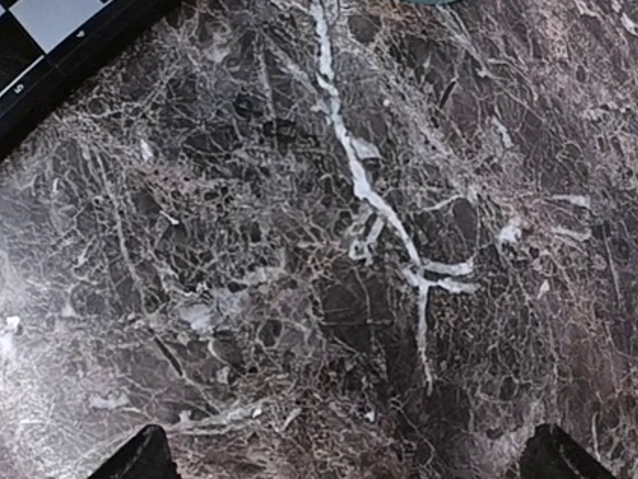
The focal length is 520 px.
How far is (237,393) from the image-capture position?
0.193 m

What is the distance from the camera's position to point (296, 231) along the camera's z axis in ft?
0.675

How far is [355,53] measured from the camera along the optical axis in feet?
0.725

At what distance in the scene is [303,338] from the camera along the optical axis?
0.200 m

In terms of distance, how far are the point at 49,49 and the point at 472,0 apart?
0.201 m

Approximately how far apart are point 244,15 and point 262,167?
0.071m

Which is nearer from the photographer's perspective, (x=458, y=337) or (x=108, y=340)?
(x=108, y=340)

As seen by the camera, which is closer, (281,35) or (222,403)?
(222,403)

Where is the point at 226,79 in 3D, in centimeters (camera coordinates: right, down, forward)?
(-3.9, -6.7, 20.9)

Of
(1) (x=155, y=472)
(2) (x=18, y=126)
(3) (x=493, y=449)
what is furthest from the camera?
(3) (x=493, y=449)

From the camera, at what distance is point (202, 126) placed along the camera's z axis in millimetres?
205

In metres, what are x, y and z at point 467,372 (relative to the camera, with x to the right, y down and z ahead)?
(0.062, 0.057, 0.210)

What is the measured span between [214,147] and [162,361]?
0.284ft

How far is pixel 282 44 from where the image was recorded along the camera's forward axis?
21.6 cm

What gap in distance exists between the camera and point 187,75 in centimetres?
20.7

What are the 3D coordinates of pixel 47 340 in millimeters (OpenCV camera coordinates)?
(-106, 41, 183)

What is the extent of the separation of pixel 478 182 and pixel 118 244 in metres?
0.154

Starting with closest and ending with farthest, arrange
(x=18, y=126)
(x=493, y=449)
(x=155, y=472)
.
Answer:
(x=155, y=472) < (x=18, y=126) < (x=493, y=449)

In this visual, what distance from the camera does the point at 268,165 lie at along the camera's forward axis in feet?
0.680

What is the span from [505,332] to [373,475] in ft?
0.272

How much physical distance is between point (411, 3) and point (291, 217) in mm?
121

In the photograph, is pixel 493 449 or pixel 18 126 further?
pixel 493 449

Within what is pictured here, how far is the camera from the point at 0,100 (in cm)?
17.6
